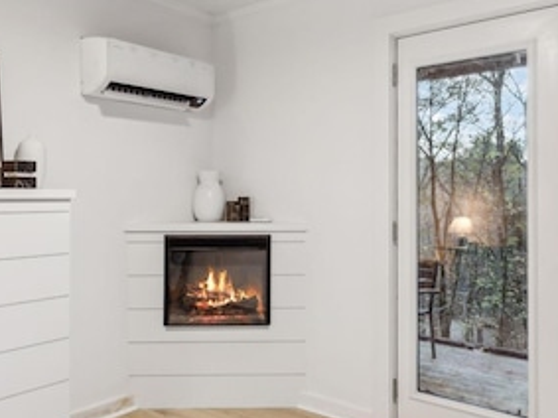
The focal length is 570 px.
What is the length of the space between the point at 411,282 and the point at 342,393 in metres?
0.74

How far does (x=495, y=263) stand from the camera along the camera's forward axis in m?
2.78

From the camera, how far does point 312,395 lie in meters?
3.28

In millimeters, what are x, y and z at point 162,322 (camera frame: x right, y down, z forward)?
(-682, 653, 3227)

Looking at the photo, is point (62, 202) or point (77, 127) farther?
point (77, 127)

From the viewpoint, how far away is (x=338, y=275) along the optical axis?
3202 mm

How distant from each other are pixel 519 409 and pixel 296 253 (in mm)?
1311

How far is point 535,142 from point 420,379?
4.16ft

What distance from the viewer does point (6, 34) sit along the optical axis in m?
2.58

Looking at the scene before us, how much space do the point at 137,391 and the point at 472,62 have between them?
2.49 meters

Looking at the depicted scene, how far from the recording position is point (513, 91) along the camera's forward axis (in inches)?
107

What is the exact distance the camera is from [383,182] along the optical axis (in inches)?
118

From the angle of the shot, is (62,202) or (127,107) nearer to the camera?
(62,202)

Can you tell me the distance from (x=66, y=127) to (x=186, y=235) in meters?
0.92

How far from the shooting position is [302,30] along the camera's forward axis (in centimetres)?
332

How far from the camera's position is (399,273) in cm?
303

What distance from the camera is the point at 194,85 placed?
336cm

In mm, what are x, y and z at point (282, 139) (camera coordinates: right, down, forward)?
(8, -419, 3408)

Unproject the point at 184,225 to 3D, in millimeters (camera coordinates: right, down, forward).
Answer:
(-550, 95, 3195)

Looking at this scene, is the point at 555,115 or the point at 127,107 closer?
the point at 555,115

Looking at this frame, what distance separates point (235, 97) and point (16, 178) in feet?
5.23
